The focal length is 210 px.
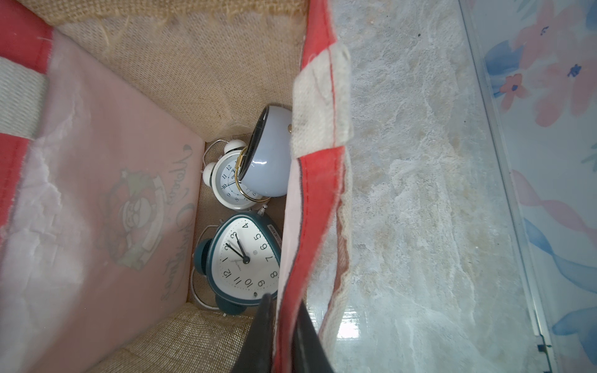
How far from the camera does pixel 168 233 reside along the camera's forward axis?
0.271 metres

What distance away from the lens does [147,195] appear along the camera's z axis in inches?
9.25

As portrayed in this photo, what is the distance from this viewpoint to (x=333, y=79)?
8.8 centimetres

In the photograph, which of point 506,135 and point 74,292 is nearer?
point 74,292

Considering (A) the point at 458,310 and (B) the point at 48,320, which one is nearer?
(B) the point at 48,320

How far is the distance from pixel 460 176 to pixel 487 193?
0.042m

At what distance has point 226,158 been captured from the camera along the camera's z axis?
0.963 feet

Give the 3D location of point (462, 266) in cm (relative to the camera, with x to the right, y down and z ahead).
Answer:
(24.9, 10.6, 29.5)

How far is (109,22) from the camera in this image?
0.438 feet

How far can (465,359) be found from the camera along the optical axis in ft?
0.916

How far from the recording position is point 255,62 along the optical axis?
0.165 metres

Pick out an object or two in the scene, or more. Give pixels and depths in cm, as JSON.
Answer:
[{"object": "teal clock", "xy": [247, 257], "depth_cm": 21.9}, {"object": "white twin-bell clock", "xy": [226, 180], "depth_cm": 29.6}, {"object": "blue-grey dome clock", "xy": [267, 161], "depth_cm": 20.4}]

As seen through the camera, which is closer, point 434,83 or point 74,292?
point 74,292

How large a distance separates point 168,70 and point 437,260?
39.0 cm

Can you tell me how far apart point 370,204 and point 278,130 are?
0.636 feet

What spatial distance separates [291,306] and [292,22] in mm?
140

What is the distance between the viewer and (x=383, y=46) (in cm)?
35.5

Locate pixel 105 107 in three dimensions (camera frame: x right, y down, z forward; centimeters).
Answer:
(-15.3, -6.2, 17.7)
